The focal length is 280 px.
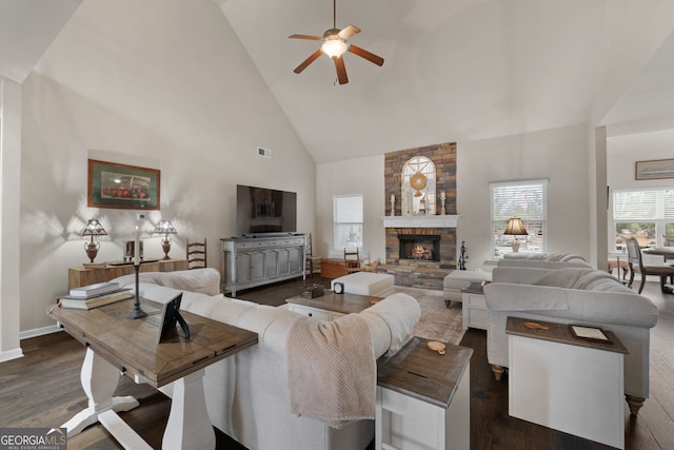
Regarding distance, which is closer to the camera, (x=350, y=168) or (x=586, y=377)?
(x=586, y=377)

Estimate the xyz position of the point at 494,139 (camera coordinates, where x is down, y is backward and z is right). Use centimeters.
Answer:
(-167, -546, 308)

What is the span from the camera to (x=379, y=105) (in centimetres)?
555

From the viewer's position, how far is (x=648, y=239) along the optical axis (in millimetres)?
5543

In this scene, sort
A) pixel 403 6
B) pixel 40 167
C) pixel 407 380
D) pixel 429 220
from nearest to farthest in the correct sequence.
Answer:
1. pixel 407 380
2. pixel 40 167
3. pixel 403 6
4. pixel 429 220

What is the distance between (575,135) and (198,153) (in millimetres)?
6594

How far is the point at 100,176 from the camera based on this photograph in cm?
379

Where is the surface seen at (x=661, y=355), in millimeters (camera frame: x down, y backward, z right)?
(1261, -2695, 3138)

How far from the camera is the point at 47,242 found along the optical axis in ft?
11.1

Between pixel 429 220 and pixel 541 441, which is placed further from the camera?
pixel 429 220

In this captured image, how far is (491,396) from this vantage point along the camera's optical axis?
6.95ft

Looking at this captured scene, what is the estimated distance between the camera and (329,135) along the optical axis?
6707mm

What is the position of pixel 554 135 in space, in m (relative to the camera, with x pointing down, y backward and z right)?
(-1.59, -4.97, 3.87)

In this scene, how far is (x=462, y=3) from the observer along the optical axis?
3.75m

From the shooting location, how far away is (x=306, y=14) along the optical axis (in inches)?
171

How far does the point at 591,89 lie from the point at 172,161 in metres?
6.64

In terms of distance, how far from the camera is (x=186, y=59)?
465 cm

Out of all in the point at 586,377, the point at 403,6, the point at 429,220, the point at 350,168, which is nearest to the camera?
the point at 586,377

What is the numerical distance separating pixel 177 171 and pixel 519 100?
5.89 metres

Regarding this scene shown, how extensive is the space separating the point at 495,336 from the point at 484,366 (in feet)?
1.69

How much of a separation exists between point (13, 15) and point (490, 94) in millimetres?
5643

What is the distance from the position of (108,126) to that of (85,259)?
1.83 m
